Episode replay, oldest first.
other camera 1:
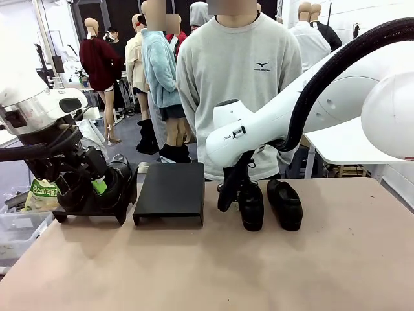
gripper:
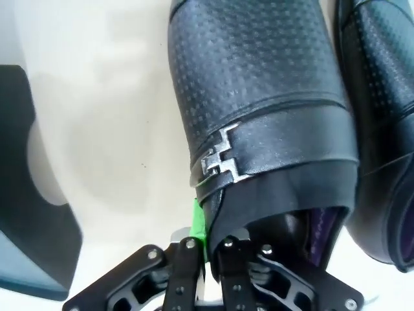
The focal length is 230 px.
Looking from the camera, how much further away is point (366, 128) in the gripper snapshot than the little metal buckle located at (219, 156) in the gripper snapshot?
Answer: by 4.5 cm
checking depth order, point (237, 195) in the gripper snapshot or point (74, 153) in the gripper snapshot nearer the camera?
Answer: Closer: point (237, 195) in the gripper snapshot
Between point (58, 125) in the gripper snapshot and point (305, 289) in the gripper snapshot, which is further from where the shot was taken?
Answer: Looks like point (58, 125) in the gripper snapshot.
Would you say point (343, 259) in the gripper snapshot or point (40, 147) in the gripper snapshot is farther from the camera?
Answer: Point (343, 259) in the gripper snapshot is further.
